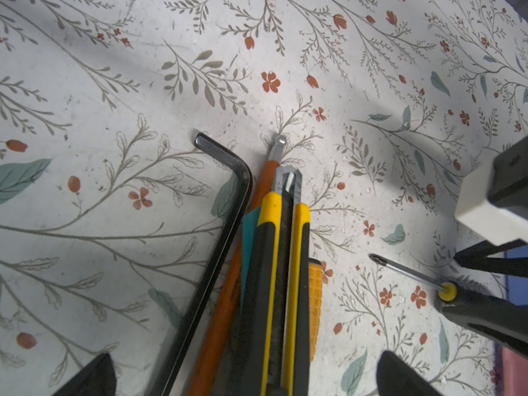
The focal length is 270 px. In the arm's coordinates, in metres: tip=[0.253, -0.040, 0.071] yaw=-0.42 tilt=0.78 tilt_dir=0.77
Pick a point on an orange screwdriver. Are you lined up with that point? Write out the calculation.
Orange screwdriver: at (218, 327)
Spot straight below the gripper: (204, 340)
Offset right in the picture ≈ 0.007 m
Offset up in the picture ≈ 0.005 m
Picture right, in the arm's axes = (cos(yaw), sin(yaw)) = (cos(-0.42), sin(-0.42)) = (0.913, -0.408)
Picture up, in the arm's axes = (-sin(yaw), cos(yaw)) = (0.408, 0.913)
Move = offset right × picture right + offset up × picture up = 0.007 × (0.913, -0.408) + 0.005 × (0.408, 0.913) = (0.008, 0.002) m
Target = tip + move = (0.253, -0.040) + (0.008, 0.002) = (0.261, -0.038) m
Length of the move = √(0.008² + 0.002²) = 0.008 m
Lined up (within 0.02 m)? 0.008 < 0.02, so yes
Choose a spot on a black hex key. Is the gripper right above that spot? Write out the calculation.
Black hex key: at (231, 230)
Spot straight below the gripper: (204, 340)
Offset right in the picture ≈ 0.015 m
Offset up in the picture ≈ 0.058 m
Picture right, in the arm's axes = (cos(yaw), sin(yaw)) = (cos(-0.42), sin(-0.42)) = (0.913, -0.408)
Picture up, in the arm's axes = (-sin(yaw), cos(yaw)) = (0.408, 0.913)
Move = offset right × picture right + offset up × picture up = 0.015 × (0.913, -0.408) + 0.058 × (0.408, 0.913) = (0.037, 0.047) m
Target = tip + move = (0.253, -0.040) + (0.037, 0.047) = (0.290, 0.007) m
Length of the move = √(0.037² + 0.047²) = 0.060 m
Lined up (within 0.02 m)? 0.060 ≥ 0.02, so no
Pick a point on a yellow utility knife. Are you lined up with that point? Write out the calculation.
Yellow utility knife: at (275, 291)
Spot straight below the gripper: (204, 340)
Offset right in the picture ≈ 0.029 m
Offset up in the picture ≈ 0.024 m
Picture right, in the arm's axes = (cos(yaw), sin(yaw)) = (cos(-0.42), sin(-0.42)) = (0.913, -0.408)
Picture up, in the arm's axes = (-sin(yaw), cos(yaw)) = (0.408, 0.913)
Move = offset right × picture right + offset up × picture up = 0.029 × (0.913, -0.408) + 0.024 × (0.408, 0.913) = (0.036, 0.010) m
Target = tip + move = (0.253, -0.040) + (0.036, 0.010) = (0.289, -0.030) m
Length of the move = √(0.036² + 0.010²) = 0.037 m
Lined up (within 0.02 m)? 0.037 ≥ 0.02, so no
